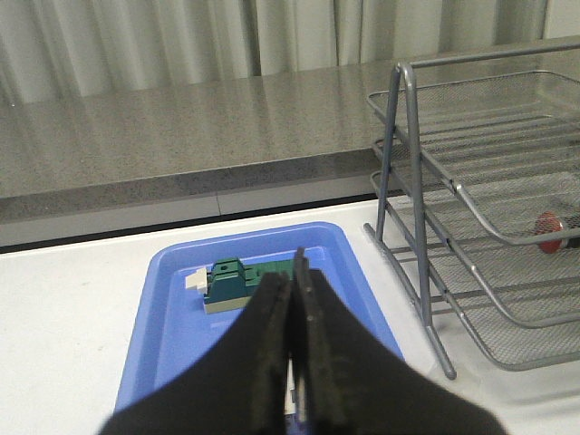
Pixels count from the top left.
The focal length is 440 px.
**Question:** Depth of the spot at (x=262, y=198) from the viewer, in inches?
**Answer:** 28.4 inches

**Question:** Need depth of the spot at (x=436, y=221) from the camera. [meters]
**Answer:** 0.418 meters

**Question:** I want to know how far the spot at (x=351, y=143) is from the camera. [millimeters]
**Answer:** 714 millimeters

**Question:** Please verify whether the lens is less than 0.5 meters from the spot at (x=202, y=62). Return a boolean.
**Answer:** false

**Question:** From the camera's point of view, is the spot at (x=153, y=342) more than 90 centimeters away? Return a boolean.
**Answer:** false

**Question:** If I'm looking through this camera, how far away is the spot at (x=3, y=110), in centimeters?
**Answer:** 113.3 centimeters

